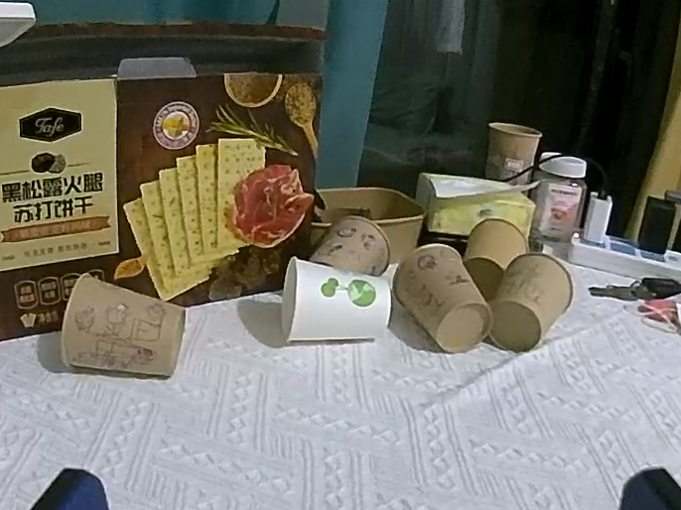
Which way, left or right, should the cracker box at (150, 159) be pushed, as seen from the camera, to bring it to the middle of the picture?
right

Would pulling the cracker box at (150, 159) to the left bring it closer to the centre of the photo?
no

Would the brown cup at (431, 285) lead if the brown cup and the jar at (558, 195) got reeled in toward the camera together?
yes

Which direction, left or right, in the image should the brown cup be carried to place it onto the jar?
right

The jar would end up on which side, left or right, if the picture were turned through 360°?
right

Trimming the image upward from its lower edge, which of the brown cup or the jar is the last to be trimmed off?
the jar

